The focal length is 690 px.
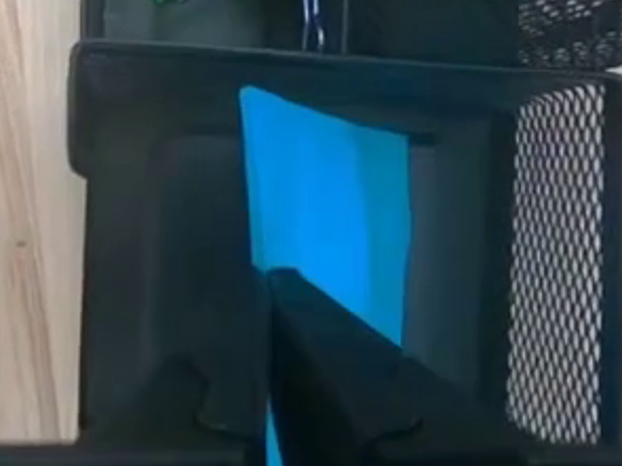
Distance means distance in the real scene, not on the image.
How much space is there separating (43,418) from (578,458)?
0.156 meters

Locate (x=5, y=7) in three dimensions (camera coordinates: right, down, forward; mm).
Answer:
(-77, -57, 160)

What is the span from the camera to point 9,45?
160 mm

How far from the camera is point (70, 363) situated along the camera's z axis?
0.547 ft

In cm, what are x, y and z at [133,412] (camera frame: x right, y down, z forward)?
(-1.6, 1.6, 6.1)

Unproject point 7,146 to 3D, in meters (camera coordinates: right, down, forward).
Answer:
(-0.076, -0.022, 0.162)

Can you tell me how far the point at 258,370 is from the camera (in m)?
0.070

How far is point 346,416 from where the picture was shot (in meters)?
0.066

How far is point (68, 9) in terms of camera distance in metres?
0.163

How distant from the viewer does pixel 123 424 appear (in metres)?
0.059

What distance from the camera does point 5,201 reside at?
162 mm

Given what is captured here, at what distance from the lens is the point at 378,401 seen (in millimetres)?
66

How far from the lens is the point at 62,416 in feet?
0.548
